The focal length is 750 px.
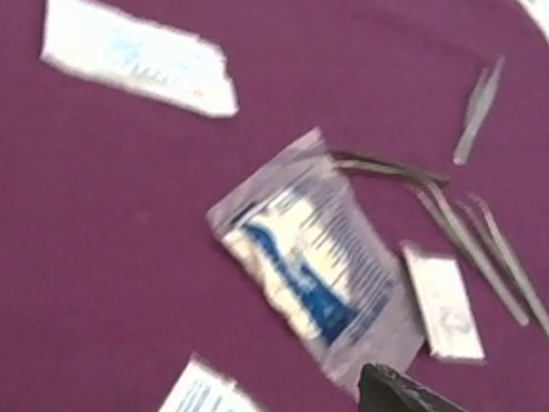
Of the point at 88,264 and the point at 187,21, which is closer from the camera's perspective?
the point at 88,264

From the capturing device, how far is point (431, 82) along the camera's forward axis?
585mm

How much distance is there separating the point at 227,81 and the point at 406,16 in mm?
230

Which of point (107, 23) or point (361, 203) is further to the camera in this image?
point (361, 203)

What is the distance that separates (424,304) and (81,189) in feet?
0.684

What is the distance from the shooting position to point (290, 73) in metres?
0.490

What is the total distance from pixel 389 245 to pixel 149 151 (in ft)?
0.516

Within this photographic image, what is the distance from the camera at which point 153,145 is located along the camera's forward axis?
0.386m

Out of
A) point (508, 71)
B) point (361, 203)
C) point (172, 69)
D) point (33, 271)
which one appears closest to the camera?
point (33, 271)

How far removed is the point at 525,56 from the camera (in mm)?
703

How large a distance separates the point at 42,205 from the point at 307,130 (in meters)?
0.192

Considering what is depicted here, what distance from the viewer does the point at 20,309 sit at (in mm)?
295

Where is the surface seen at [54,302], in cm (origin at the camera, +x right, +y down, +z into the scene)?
(-9.3, 4.1, 30.5)

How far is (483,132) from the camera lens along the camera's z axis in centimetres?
58.8

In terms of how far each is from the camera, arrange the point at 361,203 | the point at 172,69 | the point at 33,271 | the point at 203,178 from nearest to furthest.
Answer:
the point at 33,271 → the point at 203,178 → the point at 172,69 → the point at 361,203

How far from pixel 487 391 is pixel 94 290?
0.238m

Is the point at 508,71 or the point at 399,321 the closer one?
the point at 399,321

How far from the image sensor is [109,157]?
1.198 feet

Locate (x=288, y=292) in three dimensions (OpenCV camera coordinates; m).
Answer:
(0.007, 0.044, 0.379)

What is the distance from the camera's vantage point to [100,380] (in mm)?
297

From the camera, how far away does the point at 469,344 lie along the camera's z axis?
0.440m

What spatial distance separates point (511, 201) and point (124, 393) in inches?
13.98

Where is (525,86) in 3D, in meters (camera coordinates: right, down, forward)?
(0.211, -0.100, 0.670)
